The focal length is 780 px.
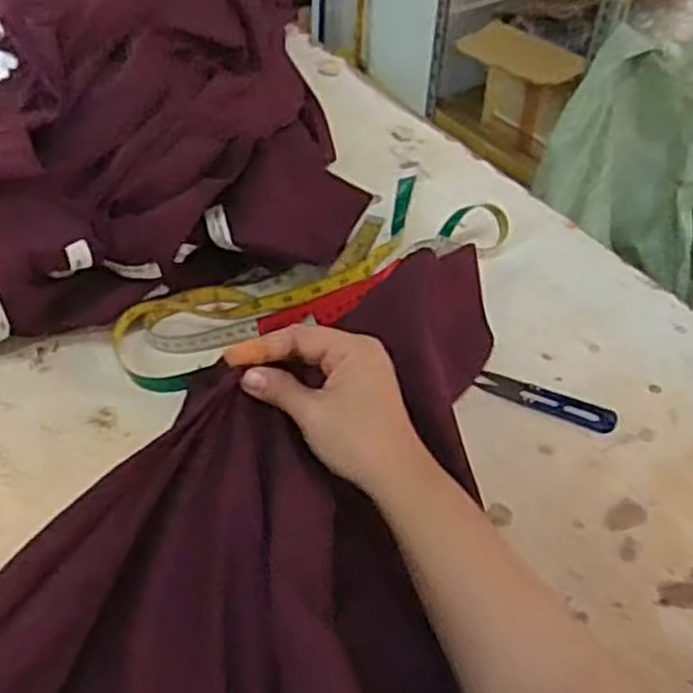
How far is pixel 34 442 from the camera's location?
1.779 feet

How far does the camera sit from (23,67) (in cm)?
64.9

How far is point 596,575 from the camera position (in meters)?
0.47

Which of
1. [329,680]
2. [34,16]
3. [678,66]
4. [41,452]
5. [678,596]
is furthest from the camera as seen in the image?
[678,66]

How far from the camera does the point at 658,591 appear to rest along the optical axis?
463mm

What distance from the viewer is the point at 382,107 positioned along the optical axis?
88.6cm

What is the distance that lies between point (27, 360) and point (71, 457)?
107 millimetres

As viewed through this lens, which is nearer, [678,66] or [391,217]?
[391,217]

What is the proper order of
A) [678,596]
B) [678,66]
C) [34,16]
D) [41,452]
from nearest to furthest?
[678,596] → [41,452] → [34,16] → [678,66]

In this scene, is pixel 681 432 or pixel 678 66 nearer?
pixel 681 432

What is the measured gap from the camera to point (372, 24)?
218.1 centimetres

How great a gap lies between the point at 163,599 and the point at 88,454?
211mm

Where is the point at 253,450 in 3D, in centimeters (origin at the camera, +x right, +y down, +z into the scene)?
(-4.8, 5.5, 40.3)

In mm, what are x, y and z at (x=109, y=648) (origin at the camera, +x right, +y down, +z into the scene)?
(-106, 135, 339)

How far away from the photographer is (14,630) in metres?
0.33

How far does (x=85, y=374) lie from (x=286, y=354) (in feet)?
0.74

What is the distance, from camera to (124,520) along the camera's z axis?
36.0 cm

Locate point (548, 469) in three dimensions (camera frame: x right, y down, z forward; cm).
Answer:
(13.9, 8.5, 53.1)

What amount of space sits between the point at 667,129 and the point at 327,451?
802 mm

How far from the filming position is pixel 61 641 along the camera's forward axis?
33.4 cm

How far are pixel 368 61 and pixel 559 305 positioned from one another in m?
1.78

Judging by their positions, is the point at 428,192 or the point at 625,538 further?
the point at 428,192

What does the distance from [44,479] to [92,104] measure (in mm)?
285
